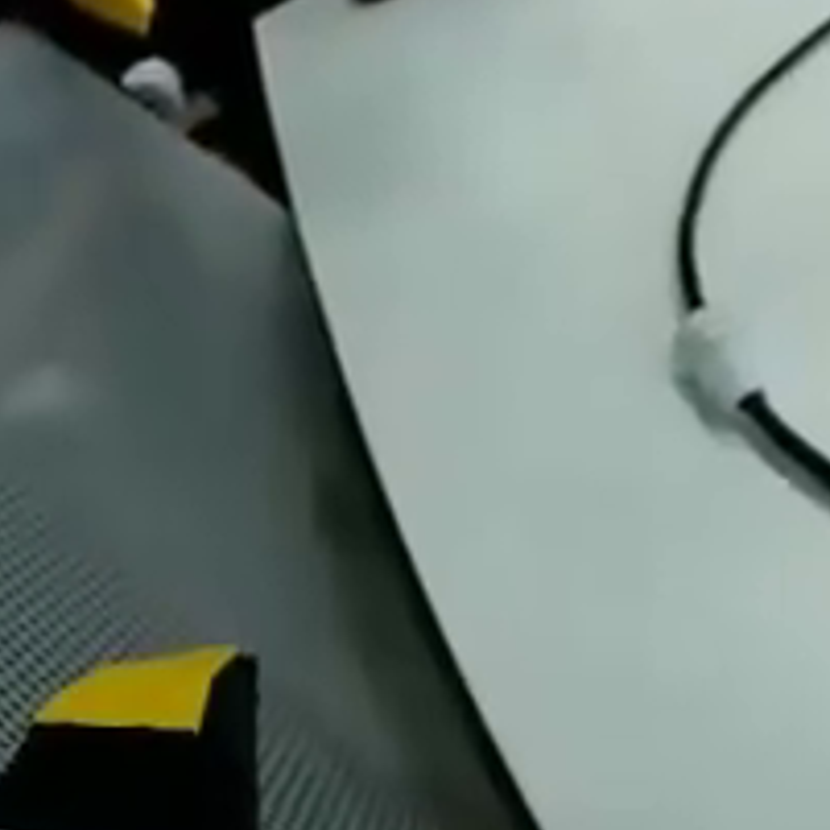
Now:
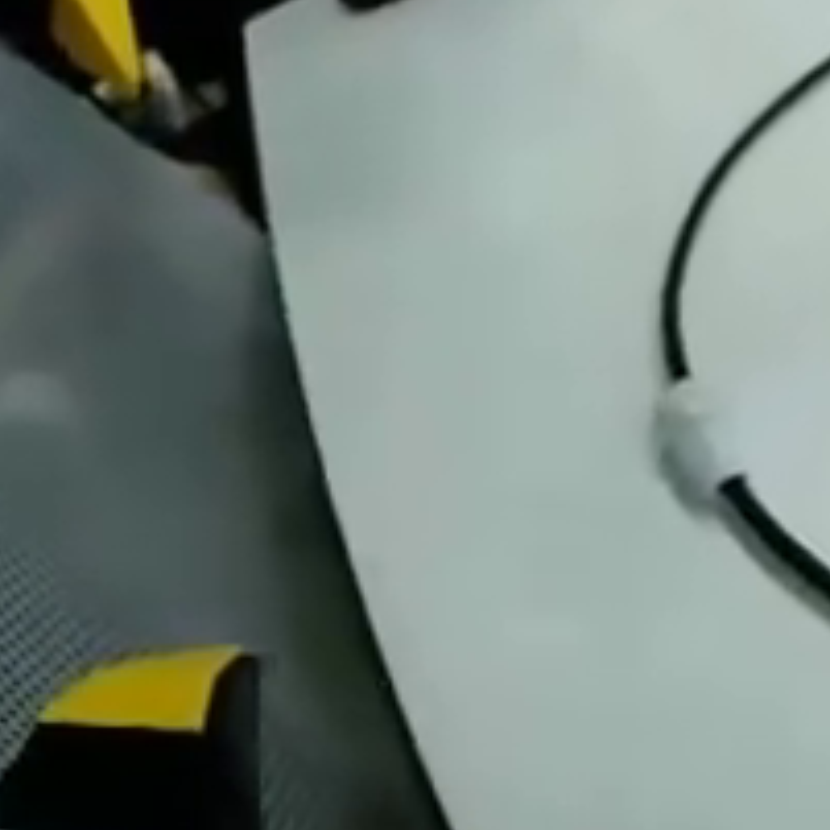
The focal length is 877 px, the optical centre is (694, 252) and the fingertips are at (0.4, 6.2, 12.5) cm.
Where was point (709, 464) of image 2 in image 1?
[729, 382]
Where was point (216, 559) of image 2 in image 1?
[256, 529]
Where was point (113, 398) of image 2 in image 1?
[146, 379]
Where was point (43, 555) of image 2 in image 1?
[86, 526]
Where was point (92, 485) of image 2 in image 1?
[132, 456]
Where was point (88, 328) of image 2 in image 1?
[119, 311]
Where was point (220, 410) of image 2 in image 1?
[252, 383]
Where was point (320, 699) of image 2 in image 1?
[363, 671]
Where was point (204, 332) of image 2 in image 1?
[232, 309]
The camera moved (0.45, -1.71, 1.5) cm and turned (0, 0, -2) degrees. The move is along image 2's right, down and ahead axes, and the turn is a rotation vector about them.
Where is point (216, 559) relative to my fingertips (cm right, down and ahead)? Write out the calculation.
Same point in image 1: (256, 529)
Lens distortion: too large to triangulate
Depth ≈ 23.2 cm
Right of the camera ≈ -14.9 cm
Down from the camera ≈ 9.6 cm
From the fingertips = (right, down, depth) − fingertips = (-14.9, 9.6, 23.2) − (0.4, 6.2, 12.5) = (-15.3, 3.4, 10.7) cm
Would closing now pinch that exact spot? no
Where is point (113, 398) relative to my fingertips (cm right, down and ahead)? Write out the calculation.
Same point in image 1: (146, 379)
Lens distortion: too large to triangulate
Depth ≈ 24.2 cm
Right of the camera ≈ -19.3 cm
Down from the camera ≈ 4.8 cm
From the fingertips = (right, down, depth) − fingertips = (-19.3, 4.8, 24.2) − (0.4, 6.2, 12.5) = (-19.7, -1.4, 11.7) cm
Would closing now pinch that exact spot? no
